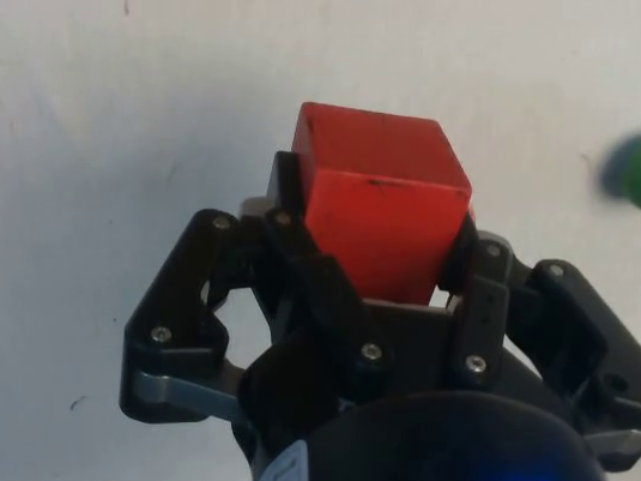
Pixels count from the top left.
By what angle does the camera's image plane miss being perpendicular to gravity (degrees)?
32 degrees
